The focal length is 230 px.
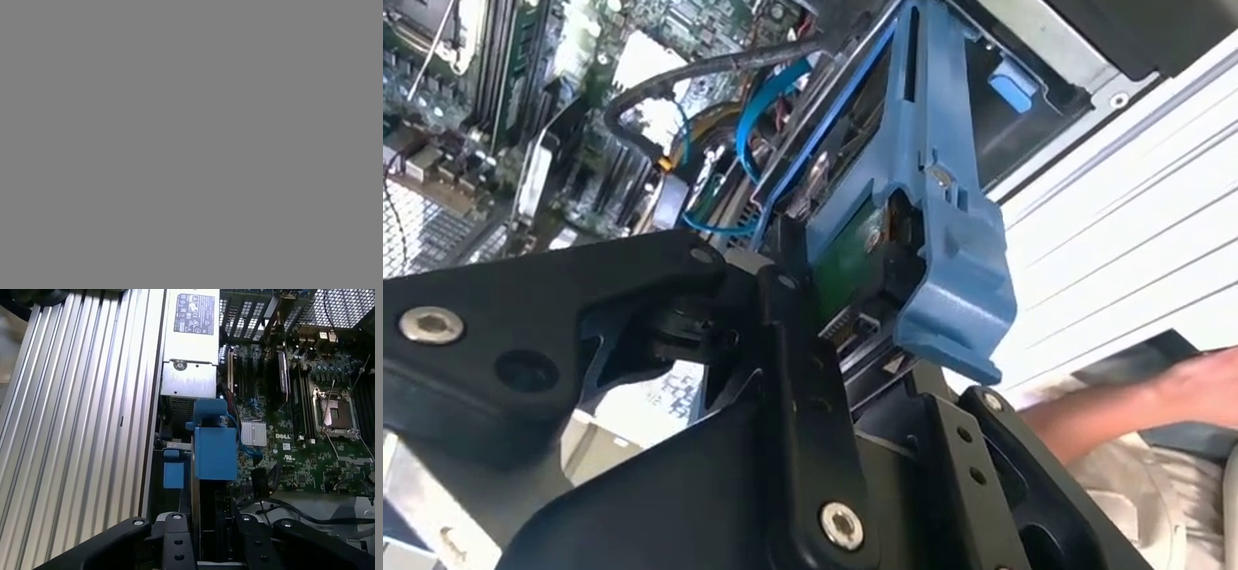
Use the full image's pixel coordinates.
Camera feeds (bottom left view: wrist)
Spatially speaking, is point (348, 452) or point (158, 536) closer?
point (158, 536)

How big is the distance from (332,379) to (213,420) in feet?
1.397

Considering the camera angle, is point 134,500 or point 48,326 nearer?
point 134,500

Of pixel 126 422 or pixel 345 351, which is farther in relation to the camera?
pixel 345 351

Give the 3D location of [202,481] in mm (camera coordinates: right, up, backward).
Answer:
(8, -26, -121)

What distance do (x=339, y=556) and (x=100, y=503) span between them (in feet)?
1.144

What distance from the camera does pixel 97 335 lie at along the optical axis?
464mm

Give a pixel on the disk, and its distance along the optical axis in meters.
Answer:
(215,453), 0.118 meters

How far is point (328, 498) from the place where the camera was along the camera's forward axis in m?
0.392

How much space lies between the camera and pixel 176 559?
0.084m

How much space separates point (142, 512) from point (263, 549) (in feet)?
0.484

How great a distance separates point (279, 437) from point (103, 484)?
1.014 ft

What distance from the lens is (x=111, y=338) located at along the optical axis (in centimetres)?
46.6

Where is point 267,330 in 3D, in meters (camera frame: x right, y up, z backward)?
(0.150, 0.189, -0.427)

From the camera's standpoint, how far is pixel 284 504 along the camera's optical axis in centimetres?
38.2

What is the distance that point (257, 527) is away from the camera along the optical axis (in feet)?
0.346

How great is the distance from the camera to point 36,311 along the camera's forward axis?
47.1 centimetres

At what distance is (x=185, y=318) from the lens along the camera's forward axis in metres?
0.287
